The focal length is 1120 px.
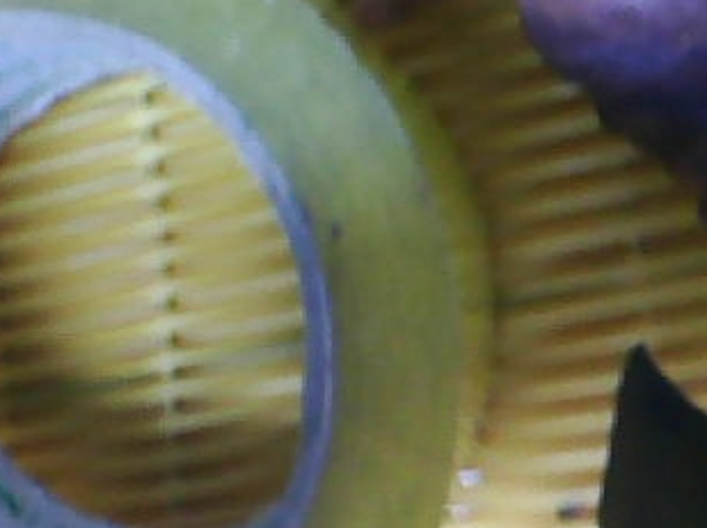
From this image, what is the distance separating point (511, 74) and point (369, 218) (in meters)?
0.05

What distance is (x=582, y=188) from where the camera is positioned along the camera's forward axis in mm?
171

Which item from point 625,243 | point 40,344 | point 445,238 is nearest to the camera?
point 445,238

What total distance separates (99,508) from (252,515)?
28mm

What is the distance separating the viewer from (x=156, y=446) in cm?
19.2

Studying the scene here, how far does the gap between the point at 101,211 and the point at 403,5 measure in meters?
0.06

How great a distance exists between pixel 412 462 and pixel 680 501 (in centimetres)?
3.6

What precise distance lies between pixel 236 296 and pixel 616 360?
60mm

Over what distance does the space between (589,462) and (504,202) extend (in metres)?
0.04

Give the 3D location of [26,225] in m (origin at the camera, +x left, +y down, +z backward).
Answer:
(0.058, -0.007, -0.194)

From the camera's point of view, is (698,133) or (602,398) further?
(602,398)

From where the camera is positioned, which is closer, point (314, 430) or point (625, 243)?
point (314, 430)

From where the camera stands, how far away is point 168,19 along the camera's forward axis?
131 millimetres

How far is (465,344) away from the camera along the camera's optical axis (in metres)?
0.13

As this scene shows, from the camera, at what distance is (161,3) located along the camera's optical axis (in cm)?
13.1

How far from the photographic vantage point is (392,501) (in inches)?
5.15

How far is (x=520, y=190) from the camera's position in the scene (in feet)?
0.57

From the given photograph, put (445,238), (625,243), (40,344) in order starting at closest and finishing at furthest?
1. (445,238)
2. (625,243)
3. (40,344)

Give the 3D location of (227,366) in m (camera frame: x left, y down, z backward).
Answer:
(0.021, 0.017, -0.188)

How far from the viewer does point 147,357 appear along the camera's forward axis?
0.626ft

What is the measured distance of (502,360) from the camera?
17.7 cm

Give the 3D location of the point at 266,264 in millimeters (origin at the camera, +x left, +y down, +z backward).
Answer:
(14, 0, -185)

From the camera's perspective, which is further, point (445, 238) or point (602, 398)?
point (602, 398)
